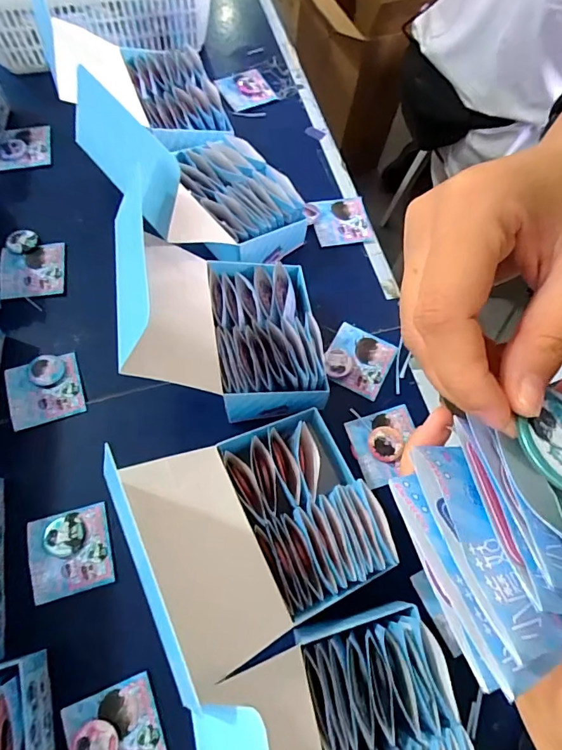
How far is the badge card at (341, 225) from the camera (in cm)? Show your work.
Edge pixels: (313, 225), (368, 219)
True size ≈ 6.8 cm
Apparent size = √((368 - 313)² + (225 - 219)²) = 55 px
Focal length ≈ 450 px
Depth = focal length × true size / apparent size = 450 × 6.8 / 55 = 55.6 cm
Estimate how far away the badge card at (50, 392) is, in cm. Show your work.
Edge pixels: (7, 400), (81, 382)
True size ≈ 7.7 cm
Apparent size = √((81 - 7)² + (400 - 382)²) = 76 px
Depth = focal length × true size / apparent size = 450 × 7.7 / 76 = 45.6 cm
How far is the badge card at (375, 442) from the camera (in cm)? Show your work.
Edge pixels: (366, 416), (387, 485)
True size ≈ 7.1 cm
Apparent size = √((387 - 366)² + (485 - 416)²) = 72 px
Depth = focal length × true size / apparent size = 450 × 7.1 / 72 = 44.4 cm
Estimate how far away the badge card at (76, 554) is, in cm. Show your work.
Edge pixels: (63, 512), (76, 594)
True size ≈ 7.3 cm
Apparent size = √((76 - 63)² + (594 - 512)²) = 83 px
Depth = focal length × true size / apparent size = 450 × 7.3 / 83 = 39.6 cm
